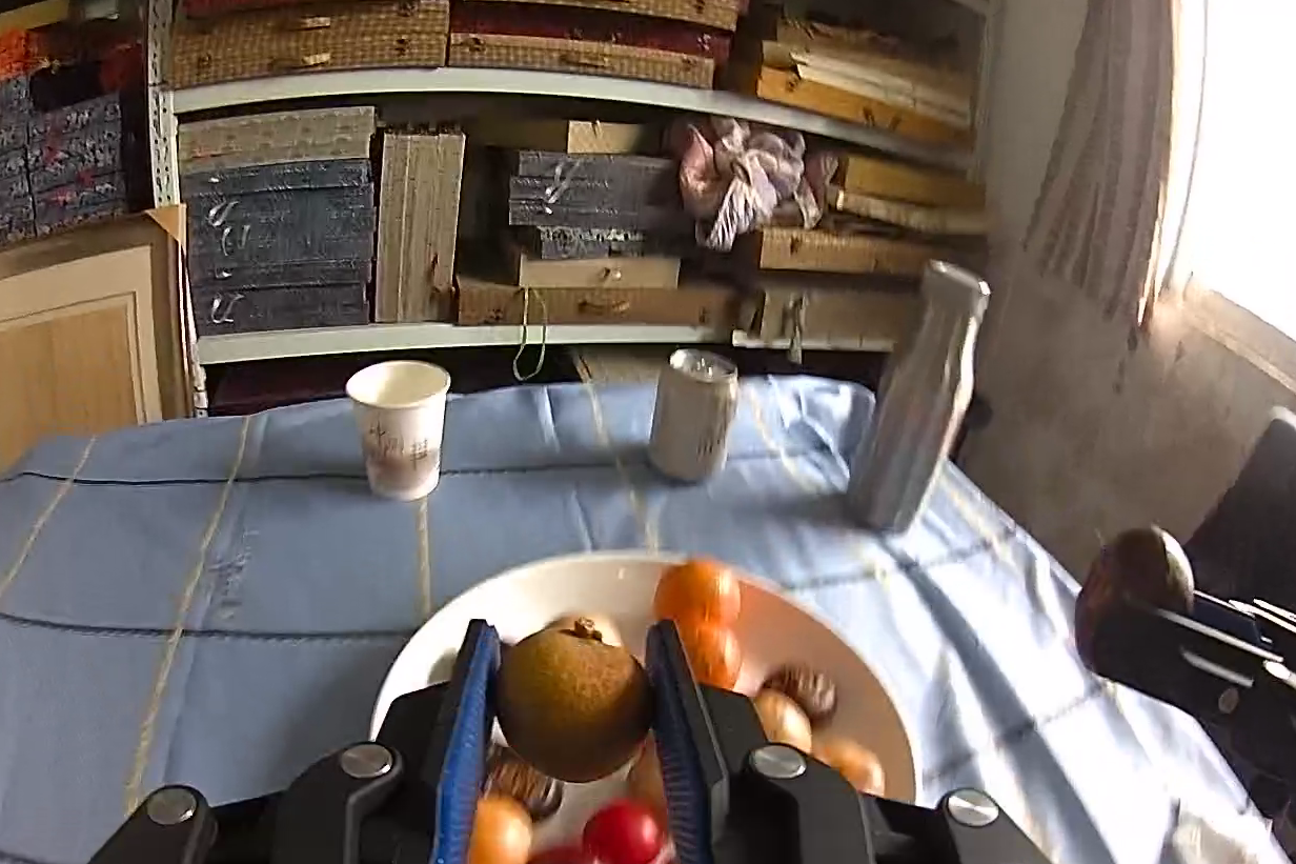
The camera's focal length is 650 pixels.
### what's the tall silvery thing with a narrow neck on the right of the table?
a bottle

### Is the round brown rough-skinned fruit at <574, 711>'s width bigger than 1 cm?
Yes

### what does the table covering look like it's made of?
fabric

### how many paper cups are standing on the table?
one

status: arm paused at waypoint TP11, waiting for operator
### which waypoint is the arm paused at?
TP11

